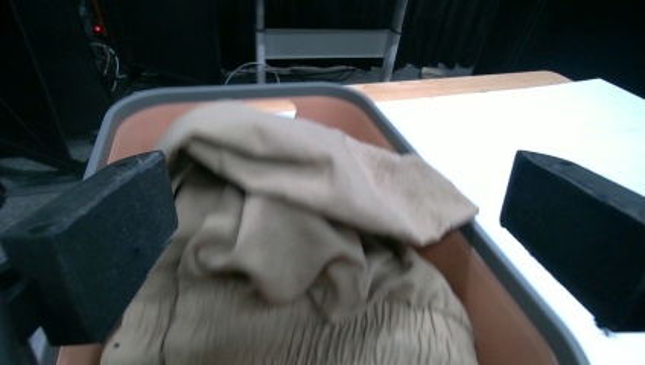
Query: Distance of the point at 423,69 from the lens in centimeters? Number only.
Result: 204.5
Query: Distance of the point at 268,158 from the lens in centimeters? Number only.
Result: 12.7
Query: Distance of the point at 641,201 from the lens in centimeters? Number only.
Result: 6.3
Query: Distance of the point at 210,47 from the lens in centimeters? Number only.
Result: 143.9
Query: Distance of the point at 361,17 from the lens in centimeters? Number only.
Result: 169.1
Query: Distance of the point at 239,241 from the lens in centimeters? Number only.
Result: 12.4
